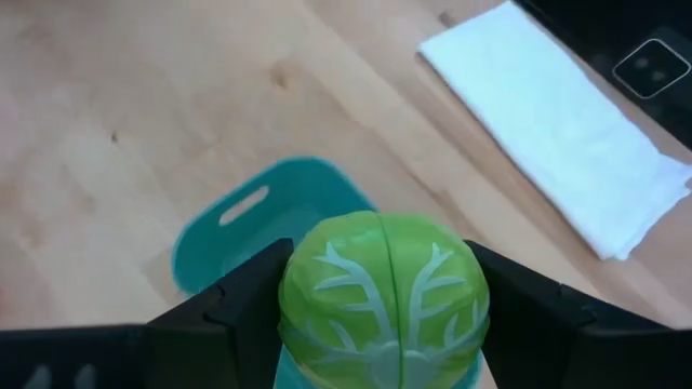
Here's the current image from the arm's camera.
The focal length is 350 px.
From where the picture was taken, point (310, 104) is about 28 centimeters away.
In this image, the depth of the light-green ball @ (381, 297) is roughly 7 centimeters.
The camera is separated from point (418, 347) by 7 centimeters.
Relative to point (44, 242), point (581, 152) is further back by 7 centimeters.
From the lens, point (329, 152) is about 27 centimeters away.
